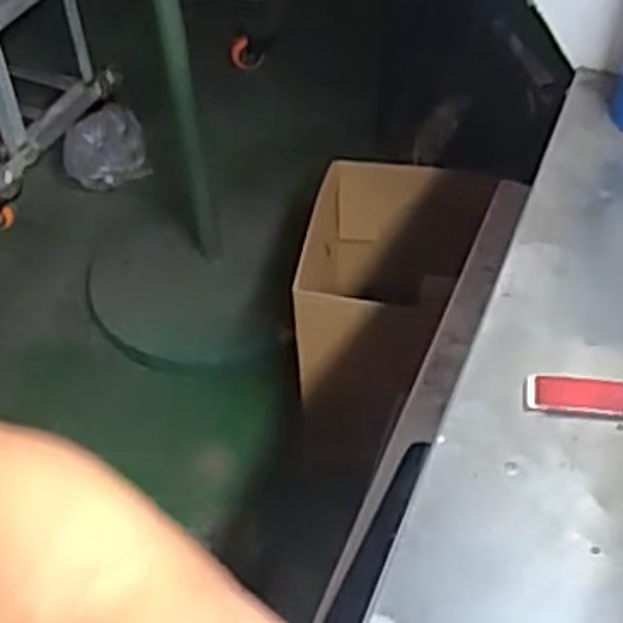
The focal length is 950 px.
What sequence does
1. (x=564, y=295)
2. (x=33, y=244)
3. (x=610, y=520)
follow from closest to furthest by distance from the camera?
(x=610, y=520) → (x=564, y=295) → (x=33, y=244)

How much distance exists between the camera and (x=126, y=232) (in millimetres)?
1706

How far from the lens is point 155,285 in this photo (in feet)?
5.112

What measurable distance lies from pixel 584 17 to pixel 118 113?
4.115 feet

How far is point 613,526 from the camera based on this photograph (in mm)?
462

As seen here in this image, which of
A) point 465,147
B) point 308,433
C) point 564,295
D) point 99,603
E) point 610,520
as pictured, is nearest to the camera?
point 99,603

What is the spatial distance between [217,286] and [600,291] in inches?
39.34

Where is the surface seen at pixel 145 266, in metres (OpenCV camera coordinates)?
(-0.278, -0.075, 1.602)

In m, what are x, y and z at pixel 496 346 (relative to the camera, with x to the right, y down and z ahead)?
(0.108, 0.021, 0.551)

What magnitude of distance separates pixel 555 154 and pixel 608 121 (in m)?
0.057

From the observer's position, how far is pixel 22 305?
5.305ft

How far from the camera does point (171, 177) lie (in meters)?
1.870

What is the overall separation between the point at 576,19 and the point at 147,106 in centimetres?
131.5

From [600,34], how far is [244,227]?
0.926 m

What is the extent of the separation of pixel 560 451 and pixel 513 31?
1.014 metres

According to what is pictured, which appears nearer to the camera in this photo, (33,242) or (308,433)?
(308,433)

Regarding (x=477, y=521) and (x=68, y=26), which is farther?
(x=68, y=26)

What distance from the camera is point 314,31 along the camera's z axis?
1860 mm

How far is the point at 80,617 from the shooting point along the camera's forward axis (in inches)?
11.33

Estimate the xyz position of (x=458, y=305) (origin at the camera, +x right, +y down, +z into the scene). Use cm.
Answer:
(11.2, -0.4, 71.8)

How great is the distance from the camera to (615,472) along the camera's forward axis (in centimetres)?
48.3

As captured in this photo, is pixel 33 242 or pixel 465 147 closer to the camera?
pixel 465 147

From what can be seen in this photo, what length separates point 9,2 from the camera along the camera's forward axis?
5.306ft
